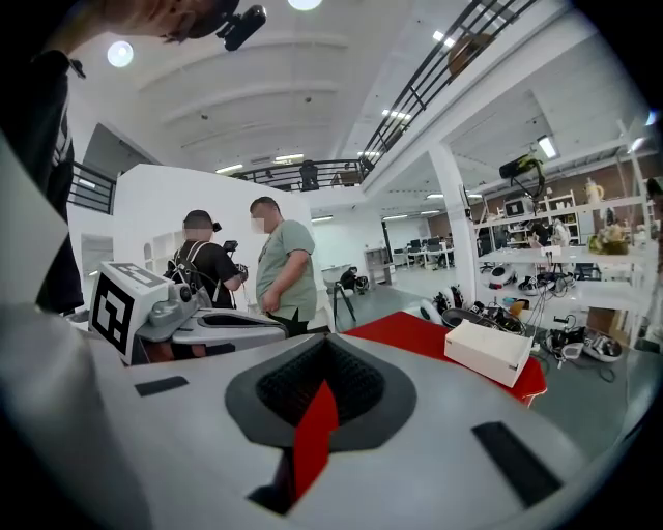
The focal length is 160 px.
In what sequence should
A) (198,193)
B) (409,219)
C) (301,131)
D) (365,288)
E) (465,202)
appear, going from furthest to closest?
(409,219)
(301,131)
(365,288)
(198,193)
(465,202)

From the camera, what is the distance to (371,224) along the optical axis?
5303mm

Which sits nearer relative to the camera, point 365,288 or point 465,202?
point 465,202

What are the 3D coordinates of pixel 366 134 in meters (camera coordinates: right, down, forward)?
(1.465, -5.071, 5.223)

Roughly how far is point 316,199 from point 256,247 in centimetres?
232.3

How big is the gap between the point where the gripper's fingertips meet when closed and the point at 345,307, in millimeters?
3169

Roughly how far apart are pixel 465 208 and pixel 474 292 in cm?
112.6

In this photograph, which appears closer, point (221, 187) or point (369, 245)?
point (221, 187)

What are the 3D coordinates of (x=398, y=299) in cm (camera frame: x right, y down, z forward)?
(141.9, 82.2, 304.4)

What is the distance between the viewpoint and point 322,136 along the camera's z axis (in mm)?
5336

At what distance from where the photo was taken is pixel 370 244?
526.3 centimetres

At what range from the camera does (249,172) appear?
3622mm

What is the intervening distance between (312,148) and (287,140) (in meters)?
1.210

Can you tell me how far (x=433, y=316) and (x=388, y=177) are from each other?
271.0 cm

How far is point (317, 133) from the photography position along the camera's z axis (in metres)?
5.110

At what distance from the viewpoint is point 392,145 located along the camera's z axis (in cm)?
281.1

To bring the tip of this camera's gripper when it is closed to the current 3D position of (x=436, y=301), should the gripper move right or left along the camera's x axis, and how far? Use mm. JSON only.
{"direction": "right", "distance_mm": 1444}

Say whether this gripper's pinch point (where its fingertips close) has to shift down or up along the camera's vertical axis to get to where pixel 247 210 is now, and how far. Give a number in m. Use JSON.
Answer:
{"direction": "up", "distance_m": 0.756}

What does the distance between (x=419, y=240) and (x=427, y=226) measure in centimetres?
95.8

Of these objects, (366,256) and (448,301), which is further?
(366,256)

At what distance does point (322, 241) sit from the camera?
5063 mm

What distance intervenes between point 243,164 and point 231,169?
0.600 metres

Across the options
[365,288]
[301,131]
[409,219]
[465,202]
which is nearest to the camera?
[465,202]

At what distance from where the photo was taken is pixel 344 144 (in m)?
4.956

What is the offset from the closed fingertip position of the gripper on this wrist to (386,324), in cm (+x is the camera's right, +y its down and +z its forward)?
(30.1, 28.0, 64.1)

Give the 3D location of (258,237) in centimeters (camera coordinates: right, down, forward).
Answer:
(-97.9, -31.0, 203.6)

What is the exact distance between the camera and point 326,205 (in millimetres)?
3822
